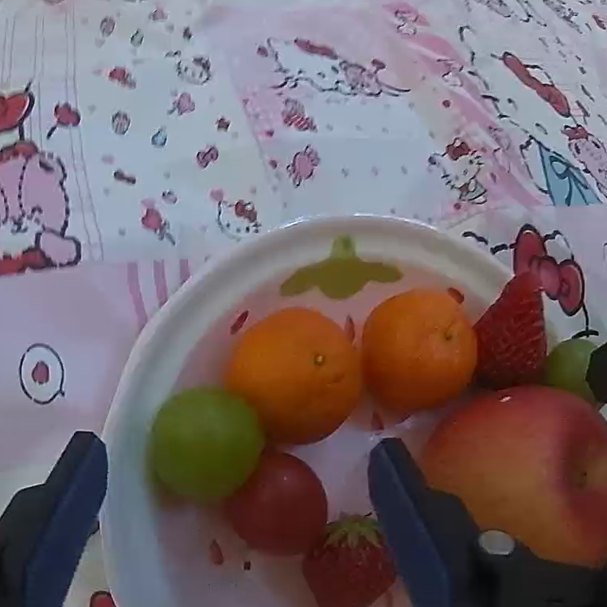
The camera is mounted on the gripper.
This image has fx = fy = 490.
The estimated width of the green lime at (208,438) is 3.1 cm.
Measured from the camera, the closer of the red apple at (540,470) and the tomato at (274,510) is the red apple.
